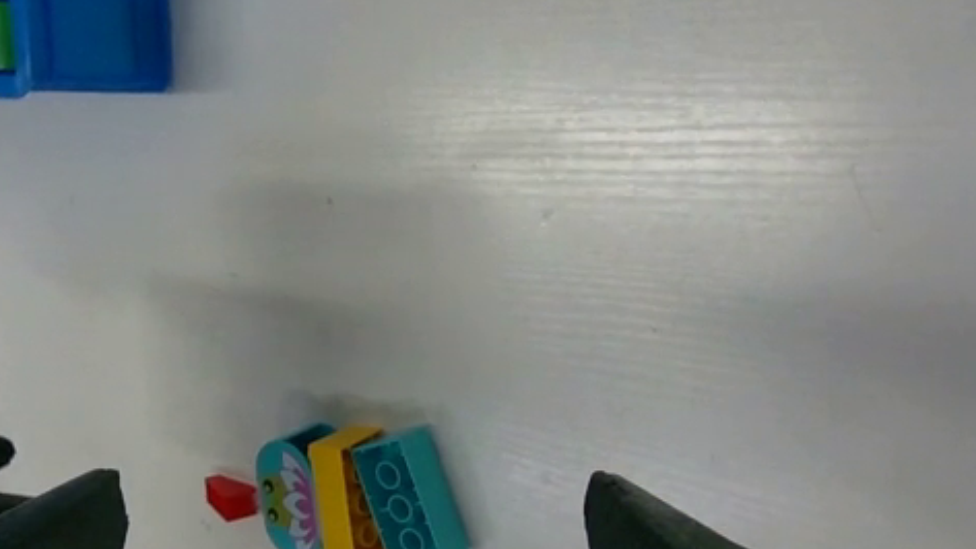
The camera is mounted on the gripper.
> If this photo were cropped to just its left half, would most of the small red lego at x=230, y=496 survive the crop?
yes
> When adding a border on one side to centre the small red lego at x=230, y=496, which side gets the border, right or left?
left
